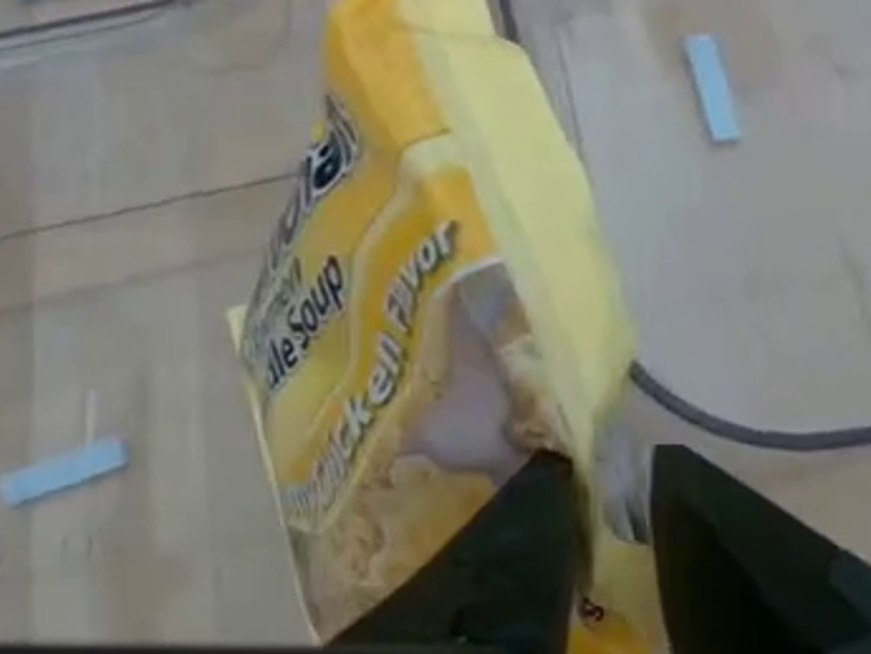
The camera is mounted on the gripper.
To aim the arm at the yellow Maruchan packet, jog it 2.4 cm to the left and 1.8 cm up.
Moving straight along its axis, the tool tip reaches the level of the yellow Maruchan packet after 1.0 cm.
